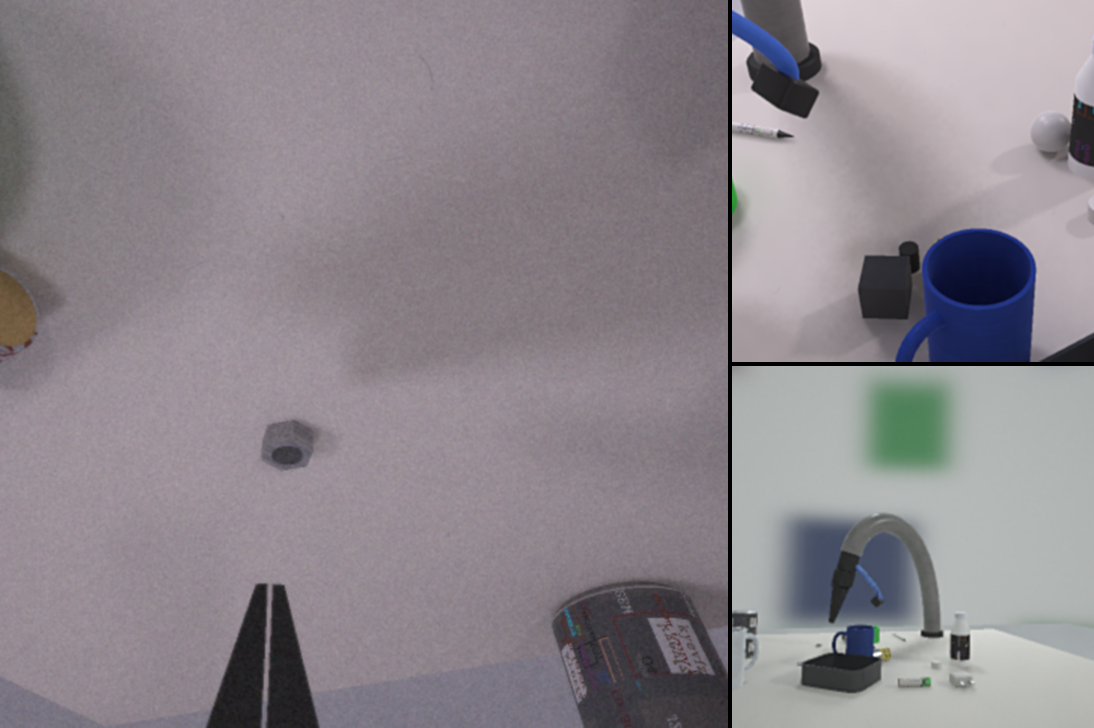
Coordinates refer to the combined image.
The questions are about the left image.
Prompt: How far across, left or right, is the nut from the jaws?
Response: right: 0.3 centimeters

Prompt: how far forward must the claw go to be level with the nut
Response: 7.1 centimeters

